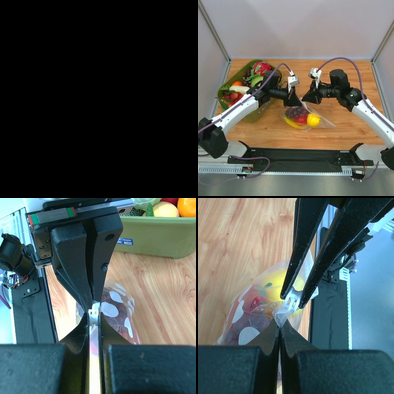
[INFO] lateral correction for the bag located at column 243, row 324: left by 3.7 cm
[INFO] camera range to the bag located at column 243, row 324: 16.1 cm
